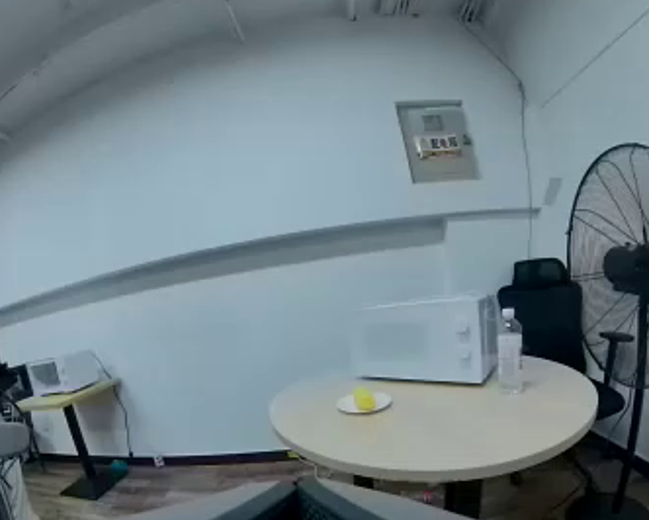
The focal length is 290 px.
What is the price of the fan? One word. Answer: Unknown
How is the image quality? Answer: The image is somewhat soft and low in resolution, with dim, cool lighting.
The white microwave at 427,339 is how far from the point at 364,401 in m? Answer: I get 0.29 meters.
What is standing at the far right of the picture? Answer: A black floor fan
Compare the depth of the point at 364,401 and the spot at pixel 280,296; which is closer to the camera? Answer: The closer one is the point at 364,401.
